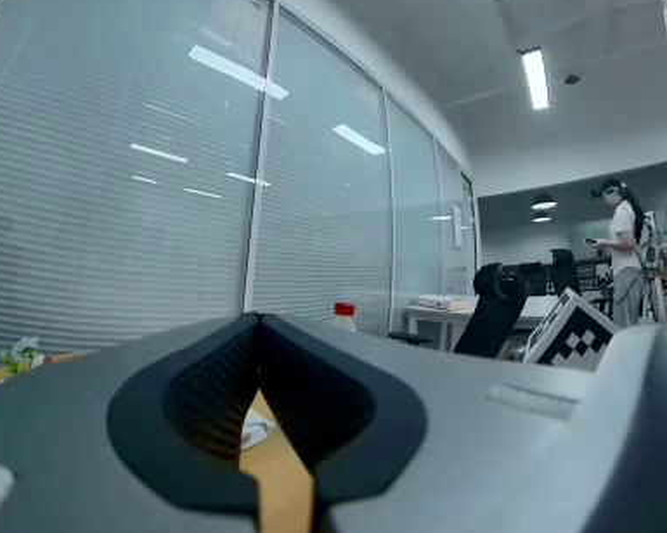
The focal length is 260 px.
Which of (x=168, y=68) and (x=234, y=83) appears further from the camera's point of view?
(x=234, y=83)

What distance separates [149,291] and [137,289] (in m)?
0.037

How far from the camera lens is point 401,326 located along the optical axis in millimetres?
1886

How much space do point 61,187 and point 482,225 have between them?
5.153 meters

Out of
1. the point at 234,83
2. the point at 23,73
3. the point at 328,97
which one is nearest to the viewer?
the point at 23,73

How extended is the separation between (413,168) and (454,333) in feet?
4.839

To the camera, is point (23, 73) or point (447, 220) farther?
point (447, 220)

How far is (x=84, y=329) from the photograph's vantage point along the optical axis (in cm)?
50.3

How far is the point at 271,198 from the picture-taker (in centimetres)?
94.8

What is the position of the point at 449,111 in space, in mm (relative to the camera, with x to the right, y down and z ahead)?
(1692, -1960, 3172)

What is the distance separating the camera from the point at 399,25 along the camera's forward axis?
2048 mm

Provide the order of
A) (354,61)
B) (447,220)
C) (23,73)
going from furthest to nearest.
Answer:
(447,220) → (354,61) → (23,73)

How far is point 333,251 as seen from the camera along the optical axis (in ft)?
4.133

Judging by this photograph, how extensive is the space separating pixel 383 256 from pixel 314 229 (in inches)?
25.18

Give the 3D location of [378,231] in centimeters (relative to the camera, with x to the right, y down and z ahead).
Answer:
(26.9, -20.3, 158.7)

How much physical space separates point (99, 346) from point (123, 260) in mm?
256

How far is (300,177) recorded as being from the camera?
106.2 centimetres

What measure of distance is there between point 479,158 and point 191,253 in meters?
4.704

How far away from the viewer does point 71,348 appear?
0.480 metres

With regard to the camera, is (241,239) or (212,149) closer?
(212,149)

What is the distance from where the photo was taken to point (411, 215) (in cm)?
196.9

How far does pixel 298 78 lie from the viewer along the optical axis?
3.367ft

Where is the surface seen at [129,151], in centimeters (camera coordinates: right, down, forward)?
(-56.4, -30.3, 53.0)
